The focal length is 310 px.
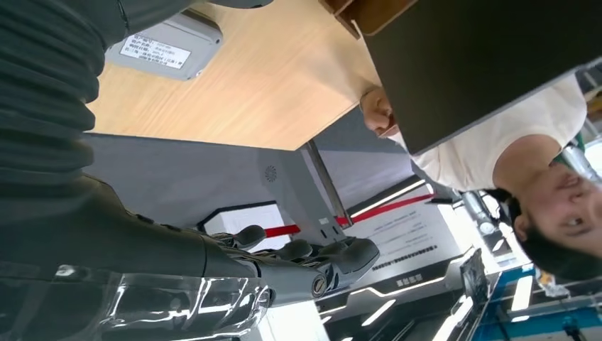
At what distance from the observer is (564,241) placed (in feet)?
2.09

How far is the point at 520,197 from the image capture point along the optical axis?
28.46 inches

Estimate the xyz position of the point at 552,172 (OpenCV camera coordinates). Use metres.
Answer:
(0.572, -0.006, 0.685)

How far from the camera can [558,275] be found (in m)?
0.63

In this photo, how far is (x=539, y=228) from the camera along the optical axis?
0.67 meters

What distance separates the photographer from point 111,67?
0.34 m

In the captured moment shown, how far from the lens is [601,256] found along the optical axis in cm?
60.0

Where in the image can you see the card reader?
[160,44]

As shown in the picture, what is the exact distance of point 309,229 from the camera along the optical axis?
1531 mm

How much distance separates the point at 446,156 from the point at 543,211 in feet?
0.81

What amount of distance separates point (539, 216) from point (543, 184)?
0.07m

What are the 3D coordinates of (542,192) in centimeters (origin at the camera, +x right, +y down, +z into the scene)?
(54.1, 3.9, 67.4)

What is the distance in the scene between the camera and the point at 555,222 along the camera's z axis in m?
0.65

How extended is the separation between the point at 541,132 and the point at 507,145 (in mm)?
76
